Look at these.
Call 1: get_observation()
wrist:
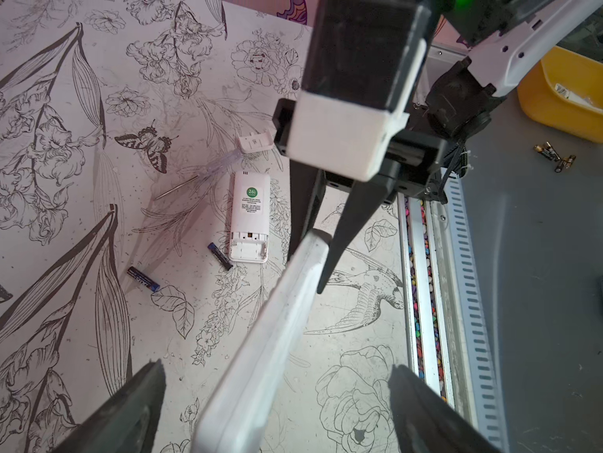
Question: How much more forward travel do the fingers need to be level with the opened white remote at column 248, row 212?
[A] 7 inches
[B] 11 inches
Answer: B

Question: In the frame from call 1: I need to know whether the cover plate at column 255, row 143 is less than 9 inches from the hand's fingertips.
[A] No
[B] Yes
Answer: A

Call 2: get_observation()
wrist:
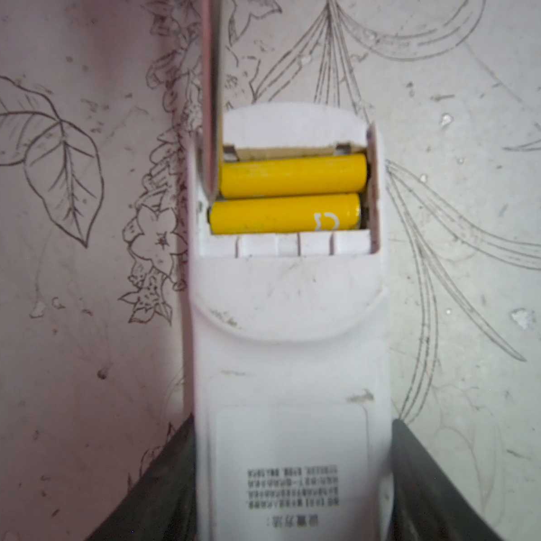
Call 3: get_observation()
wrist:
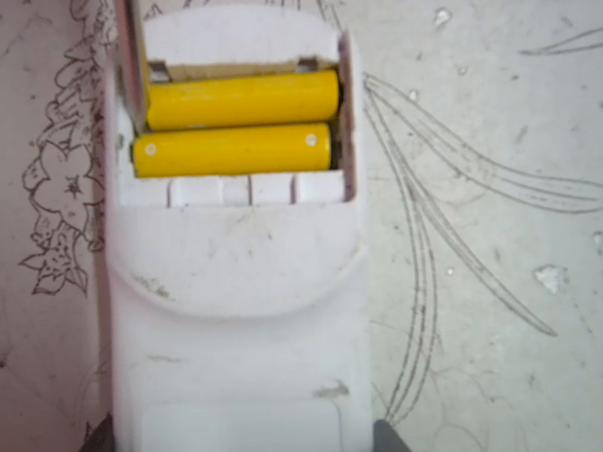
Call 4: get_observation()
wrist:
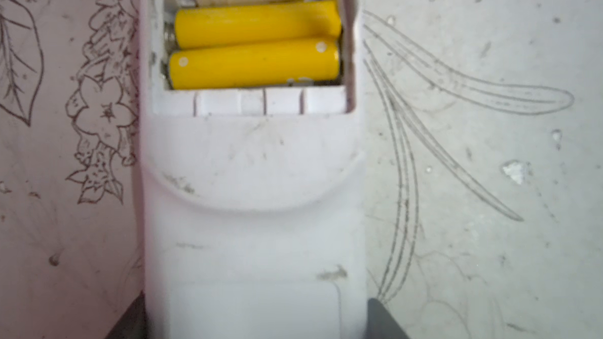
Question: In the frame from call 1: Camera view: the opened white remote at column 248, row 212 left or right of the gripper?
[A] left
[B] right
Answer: A

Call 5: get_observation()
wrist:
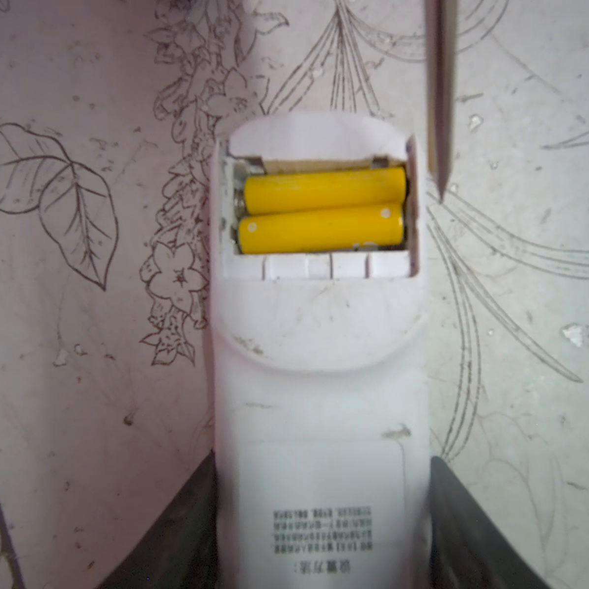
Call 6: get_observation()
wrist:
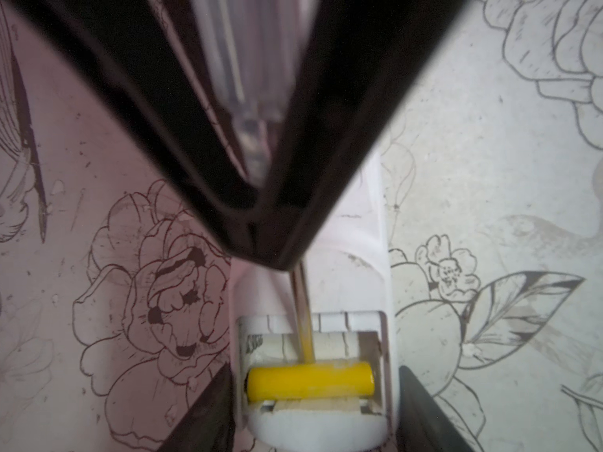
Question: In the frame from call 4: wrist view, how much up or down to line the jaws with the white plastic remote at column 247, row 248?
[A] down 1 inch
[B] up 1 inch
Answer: B

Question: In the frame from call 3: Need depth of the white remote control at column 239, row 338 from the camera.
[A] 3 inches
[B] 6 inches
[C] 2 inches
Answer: A

